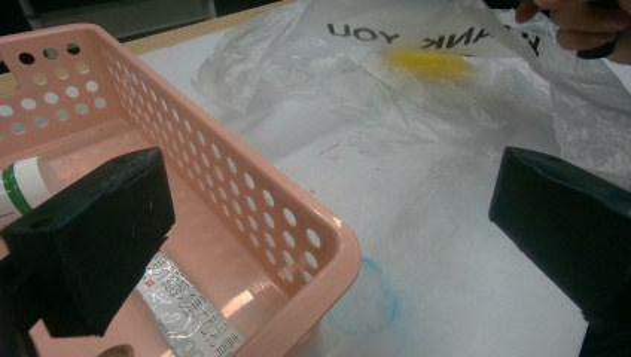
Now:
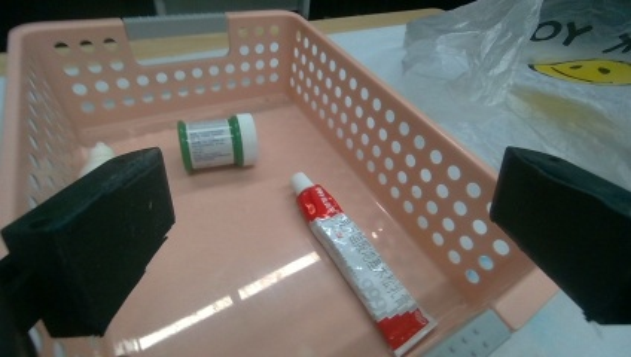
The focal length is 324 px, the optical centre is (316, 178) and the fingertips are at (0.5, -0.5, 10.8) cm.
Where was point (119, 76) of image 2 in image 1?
out of view
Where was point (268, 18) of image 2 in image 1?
[58, 36]
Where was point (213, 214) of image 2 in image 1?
out of view
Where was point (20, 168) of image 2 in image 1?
out of view
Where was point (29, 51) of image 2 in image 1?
out of view
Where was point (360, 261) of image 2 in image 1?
[175, 308]
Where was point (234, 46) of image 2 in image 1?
[23, 77]
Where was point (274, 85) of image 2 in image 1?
[106, 111]
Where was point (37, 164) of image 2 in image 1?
out of view
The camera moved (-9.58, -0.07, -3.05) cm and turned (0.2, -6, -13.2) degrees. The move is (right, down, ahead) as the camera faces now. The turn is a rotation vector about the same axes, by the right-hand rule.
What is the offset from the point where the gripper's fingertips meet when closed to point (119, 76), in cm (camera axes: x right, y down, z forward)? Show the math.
Same point in image 1: out of view, so can't triangulate
Depth ≈ 25.7 cm
Right of the camera = (x − centre x) × depth ÷ focal length = (119 − 316) × 25.7 ÷ 324 = -15.6 cm
Down from the camera = (y − centre y) × depth ÷ focal length = (76 − 178) × 25.7 ÷ 324 = -8.1 cm
From the fingertips = (right, down, depth) − fingertips = (-15.6, -8.1, 25.7) − (0.5, -0.5, 10.8) = (-16.1, -7.6, 14.9) cm
Would the fingertips close on that exact spot? no
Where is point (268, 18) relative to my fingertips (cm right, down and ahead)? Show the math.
Same point in image 1: (58, 36)
Lens distortion: small
Corrected for the turn = (58, 36) rotated by (-0.2, 6, 13.2) degrees = (145, -1)
Disparity in x = 145 − 268 = -123 px
Pixels from centre = 145 − 316 = -171 px
Depth = (focal length × move right − pixels from centre × move ahead) ÷ disparity = (324 × (-9.58) − (-171) × (-3.05)) ÷ (-123) = (-3103.92 − 521.55) ÷ (-123) = -3625.47 ÷ (-123) = 29.5 cm
Right of the camera ≈ -4.3 cm
Down from the camera ≈ -14.8 cm
From the fingertips = (right, down, depth) − fingertips = (-4.3, -14.8, 29.5) − (0.5, -0.5, 10.8) = (-4.8, -14.3, 18.7) cm
Would the fingertips close on that exact spot? no
